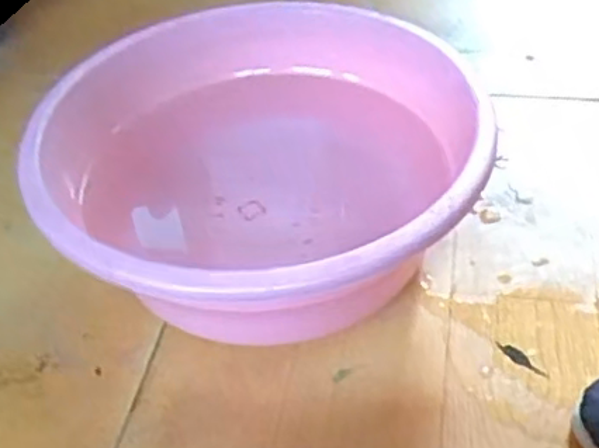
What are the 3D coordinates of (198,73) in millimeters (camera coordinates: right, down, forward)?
(-97, -146, 786)

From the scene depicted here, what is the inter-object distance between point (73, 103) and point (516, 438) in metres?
0.462

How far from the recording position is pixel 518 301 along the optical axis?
0.677m

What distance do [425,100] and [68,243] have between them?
35.9 cm

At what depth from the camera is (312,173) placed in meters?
0.747

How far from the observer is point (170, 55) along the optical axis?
768 millimetres

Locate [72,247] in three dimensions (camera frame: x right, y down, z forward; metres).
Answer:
(-0.158, 0.017, 0.564)

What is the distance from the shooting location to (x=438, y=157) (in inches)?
29.26

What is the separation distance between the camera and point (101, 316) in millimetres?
687

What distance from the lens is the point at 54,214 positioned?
59.1cm

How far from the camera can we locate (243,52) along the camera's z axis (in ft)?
2.578

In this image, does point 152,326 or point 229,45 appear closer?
point 152,326

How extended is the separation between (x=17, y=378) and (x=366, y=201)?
0.336 meters

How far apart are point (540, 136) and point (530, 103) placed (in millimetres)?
98

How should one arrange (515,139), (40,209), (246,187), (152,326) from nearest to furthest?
(40,209) < (152,326) < (246,187) < (515,139)

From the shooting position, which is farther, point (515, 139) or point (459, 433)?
point (515, 139)

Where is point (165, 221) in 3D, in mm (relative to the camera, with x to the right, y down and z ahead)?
(-115, -2, 692)

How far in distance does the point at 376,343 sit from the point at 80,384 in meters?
0.243

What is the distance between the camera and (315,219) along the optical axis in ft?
2.343

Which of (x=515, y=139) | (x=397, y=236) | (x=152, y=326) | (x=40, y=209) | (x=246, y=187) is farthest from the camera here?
(x=515, y=139)

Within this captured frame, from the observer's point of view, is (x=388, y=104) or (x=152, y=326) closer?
(x=152, y=326)

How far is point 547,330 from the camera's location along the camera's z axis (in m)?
0.649

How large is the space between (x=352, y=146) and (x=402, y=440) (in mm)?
301
